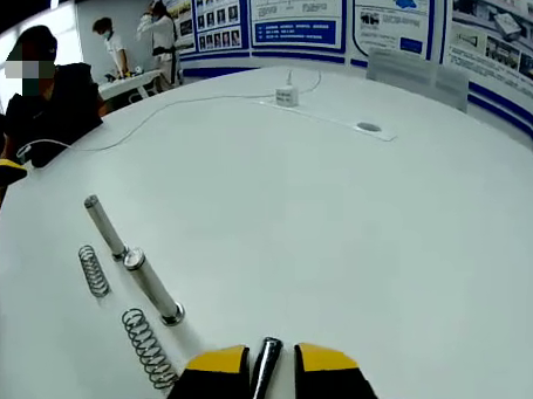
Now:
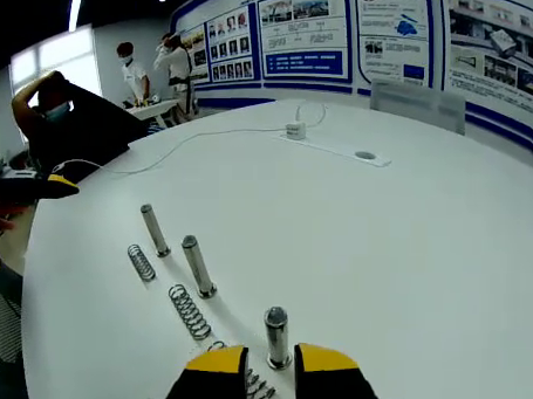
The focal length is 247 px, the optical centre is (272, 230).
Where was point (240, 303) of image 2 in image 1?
[215, 333]
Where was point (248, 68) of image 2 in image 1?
[236, 37]
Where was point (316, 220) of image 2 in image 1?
[315, 208]
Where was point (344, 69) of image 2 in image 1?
[338, 39]
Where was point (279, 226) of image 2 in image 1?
[266, 216]
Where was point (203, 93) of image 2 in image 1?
[188, 63]
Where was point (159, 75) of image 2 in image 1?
[143, 46]
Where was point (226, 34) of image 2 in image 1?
[214, 3]
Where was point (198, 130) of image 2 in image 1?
[178, 97]
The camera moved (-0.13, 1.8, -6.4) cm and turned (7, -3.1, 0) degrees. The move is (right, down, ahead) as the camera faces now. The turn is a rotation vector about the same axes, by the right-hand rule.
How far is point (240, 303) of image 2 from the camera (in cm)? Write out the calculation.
Match in image 1: (215, 333)
Lens distortion: too large to triangulate
Estimated depth ≈ 19.2 cm
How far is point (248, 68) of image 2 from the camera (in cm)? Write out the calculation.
Match in image 1: (236, 37)
Lens distortion: too large to triangulate
Estimated depth ≈ 263.7 cm
